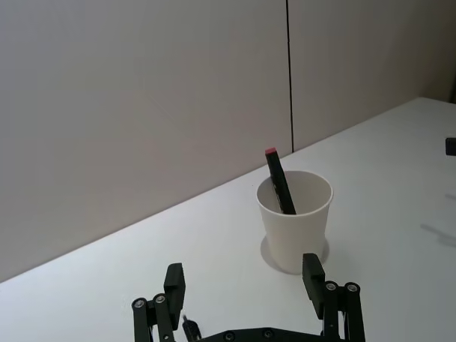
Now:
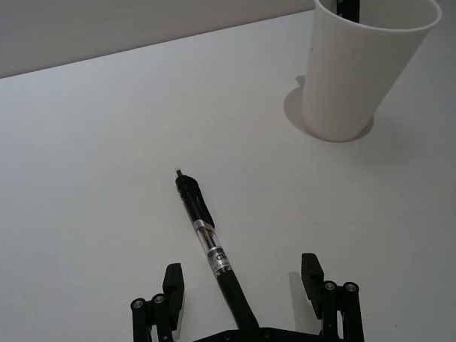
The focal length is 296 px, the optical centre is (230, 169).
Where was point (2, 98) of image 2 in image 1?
[72, 281]
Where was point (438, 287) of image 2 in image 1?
out of view
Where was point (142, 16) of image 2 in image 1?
[161, 200]
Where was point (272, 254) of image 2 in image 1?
out of view
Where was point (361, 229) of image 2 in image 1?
out of view
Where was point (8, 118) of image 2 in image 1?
[76, 297]
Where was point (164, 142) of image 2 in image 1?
hidden
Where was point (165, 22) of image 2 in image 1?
[177, 199]
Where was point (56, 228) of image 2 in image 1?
out of view
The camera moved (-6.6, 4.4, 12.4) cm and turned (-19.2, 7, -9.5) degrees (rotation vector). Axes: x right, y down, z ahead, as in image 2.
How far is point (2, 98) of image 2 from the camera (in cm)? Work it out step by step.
Same point in image 1: (72, 281)
Lens distortion: small
With the camera's turn undone = (72, 281) rotated by (19.2, -7, 9.5) degrees = (23, 151)
Parallax in y = 151 - 98 = 53 px
Pixels from centre = 151 - 169 = -18 px
Depth = (focal length × move down - pixels from centre × move ahead) / parallax = (296 × 4.4 - (-18) × 12.4) / 53 = (1302.4 - (-223.2)) / 53 = 1525.6 / 53 = 28.8 cm
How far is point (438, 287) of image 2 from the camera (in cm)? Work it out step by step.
Same point in image 1: out of view, so can't triangulate
Estimated depth ≈ 20.2 cm
